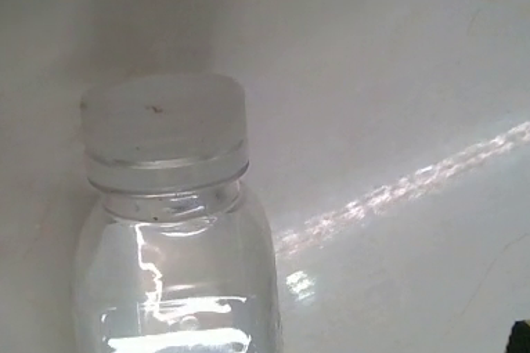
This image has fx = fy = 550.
Suppose the gripper picks items starting from the bottom of the frame and working up. Which of the white ribbed cap at (163, 133) or the bottle at (179, 332) does it pick first? -> the bottle
If this photo were cropped to just its left half, would most of the bottle at (179, 332) survive the crop? -> yes
If the photo were read like a map with north at the top, which of the bottle at (179, 332) or the white ribbed cap at (163, 133) would be further south? -> the bottle
If you had to point to where the white ribbed cap at (163, 133) is, would you point left or right of centre? -> left
